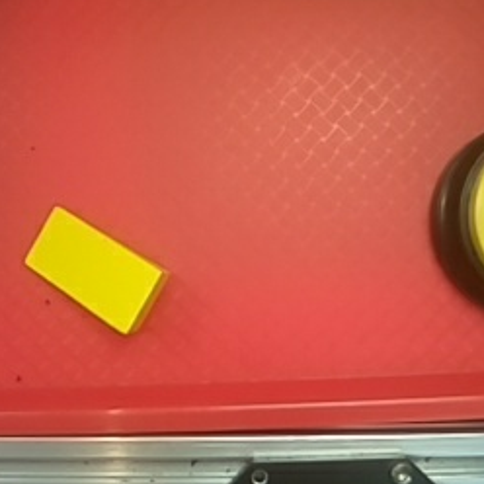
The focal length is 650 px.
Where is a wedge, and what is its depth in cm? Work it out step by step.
Position in the image: (96, 268)
Opposite edges: (76, 300), (114, 239)
Size in pixels = √((114 - 76)² + (300 - 239)²) = 72 px
True size ≈ 3.6 cm
Depth = focal length × true size / size in pixels = 650 × 3.6 / 72 = 32.5 cm
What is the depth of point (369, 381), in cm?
32.9
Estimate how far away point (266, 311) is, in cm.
33.3
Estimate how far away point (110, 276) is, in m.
0.317
